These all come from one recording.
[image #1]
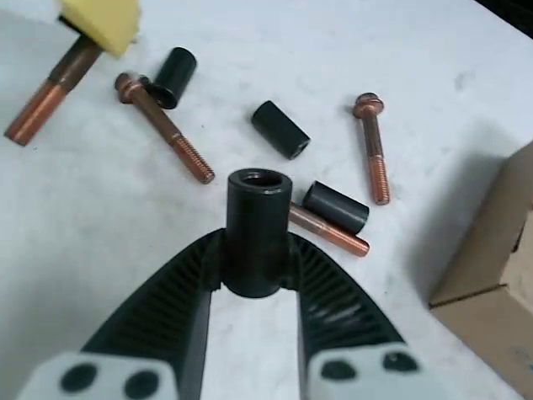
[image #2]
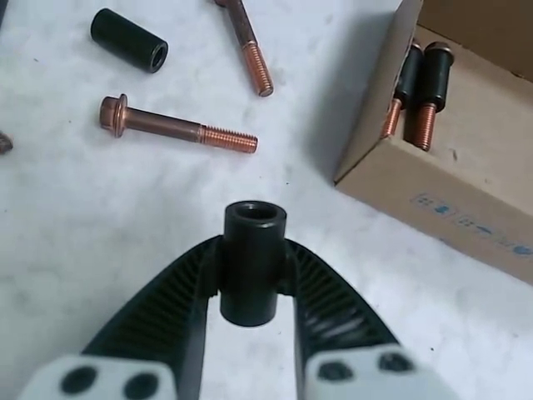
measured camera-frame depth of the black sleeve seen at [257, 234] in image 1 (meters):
0.115
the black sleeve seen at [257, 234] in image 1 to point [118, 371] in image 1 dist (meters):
0.053
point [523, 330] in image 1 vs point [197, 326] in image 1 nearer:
point [197, 326] in image 1
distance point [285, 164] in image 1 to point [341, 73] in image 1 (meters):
0.101
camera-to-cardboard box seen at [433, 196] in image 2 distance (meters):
0.164
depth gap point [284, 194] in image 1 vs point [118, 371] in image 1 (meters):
0.039
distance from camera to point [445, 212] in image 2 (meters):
0.170
